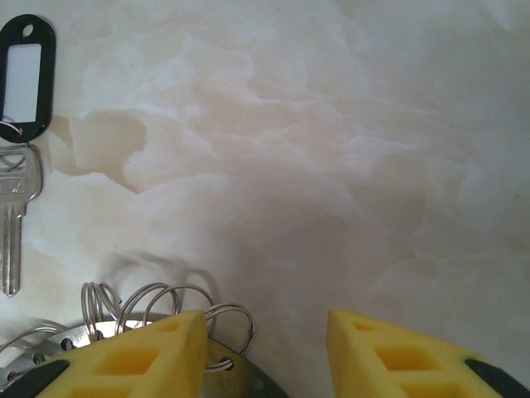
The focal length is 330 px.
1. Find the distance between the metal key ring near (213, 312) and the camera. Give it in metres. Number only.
0.108
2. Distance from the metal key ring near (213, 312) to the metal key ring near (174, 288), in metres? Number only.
0.015
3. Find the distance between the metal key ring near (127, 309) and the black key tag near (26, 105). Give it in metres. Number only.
0.084
